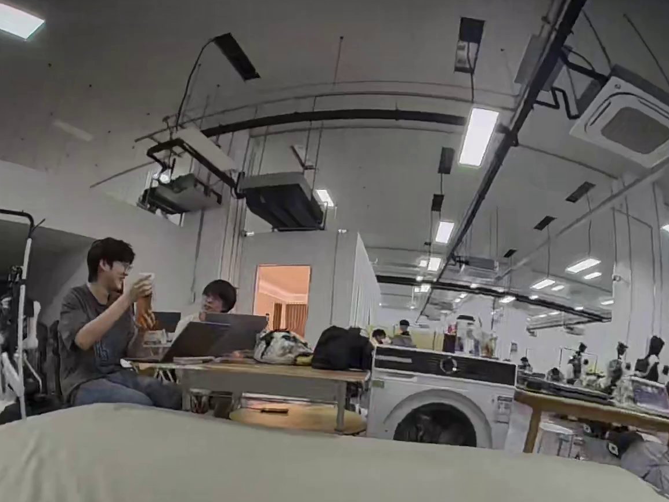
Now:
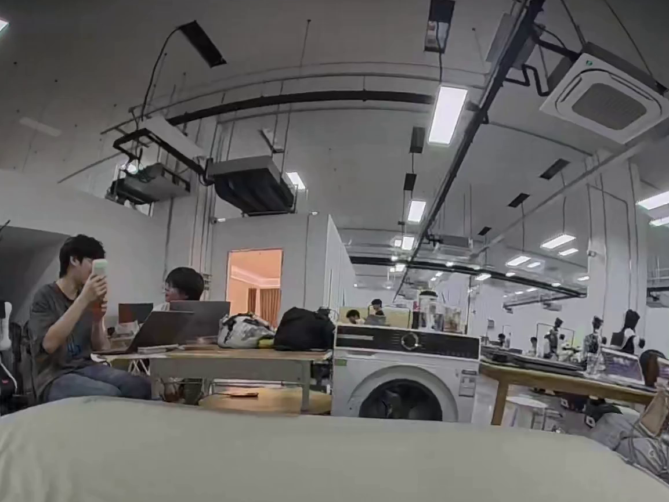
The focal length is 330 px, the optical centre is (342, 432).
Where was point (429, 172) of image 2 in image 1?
[457, 193]
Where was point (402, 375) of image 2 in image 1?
[439, 399]
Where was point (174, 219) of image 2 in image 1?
[204, 231]
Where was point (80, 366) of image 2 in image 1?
[110, 372]
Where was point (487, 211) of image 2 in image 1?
[513, 233]
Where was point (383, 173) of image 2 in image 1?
[411, 193]
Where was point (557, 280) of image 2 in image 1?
[581, 303]
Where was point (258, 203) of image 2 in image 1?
[288, 219]
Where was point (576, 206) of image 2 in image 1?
[601, 229]
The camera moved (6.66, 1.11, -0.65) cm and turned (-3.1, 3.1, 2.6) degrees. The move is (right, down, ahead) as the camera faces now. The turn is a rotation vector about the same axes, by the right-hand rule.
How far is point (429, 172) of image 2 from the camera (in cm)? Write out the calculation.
Same point in image 1: (457, 193)
Lens distortion: too large to triangulate
Depth ≈ 605.3 cm
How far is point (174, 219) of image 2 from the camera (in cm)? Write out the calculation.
Same point in image 1: (204, 231)
Lens distortion: too large to triangulate
Depth ≈ 472.2 cm
